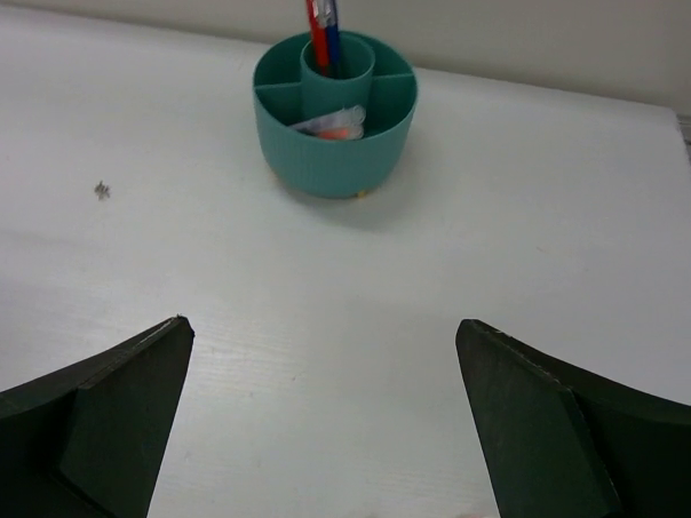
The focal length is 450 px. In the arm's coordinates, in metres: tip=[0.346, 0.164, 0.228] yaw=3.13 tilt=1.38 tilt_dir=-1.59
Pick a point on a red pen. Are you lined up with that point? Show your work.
Red pen: pixel (318, 32)
Going straight down, the gripper lands at: (314, 440)
Error right in the image ≈ -0.001 m
Error up in the image ≈ 0.303 m
Image right, in the arm's axes = (cos(yaw), sin(yaw)) = (cos(3.13), sin(3.13)) = (-1.000, 0.012)
Image up, in the arm's axes = (-sin(yaw), cos(yaw)) = (-0.012, -1.000)
Move = error right · image right + error up · image up = -0.001 · (-1.000, 0.012) + 0.303 · (-0.012, -1.000) = (-0.003, -0.303) m
Target = tip + move = (0.346, 0.164) + (-0.003, -0.303) = (0.343, -0.139) m
Length of the move = √((-0.003)² + (-0.303)²) = 0.303 m
Lined up (within 0.02 m)? 0.303 ≥ 0.02, so no
